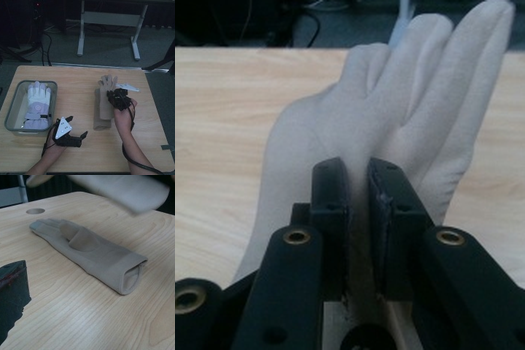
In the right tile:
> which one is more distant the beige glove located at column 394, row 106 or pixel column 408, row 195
the beige glove located at column 394, row 106
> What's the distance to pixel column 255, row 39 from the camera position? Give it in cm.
149 cm
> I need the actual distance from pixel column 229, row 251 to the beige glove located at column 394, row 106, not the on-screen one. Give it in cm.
19 cm
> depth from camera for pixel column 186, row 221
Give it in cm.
27 cm
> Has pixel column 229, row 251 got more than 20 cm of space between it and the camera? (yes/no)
yes
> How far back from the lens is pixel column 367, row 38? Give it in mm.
1553 mm
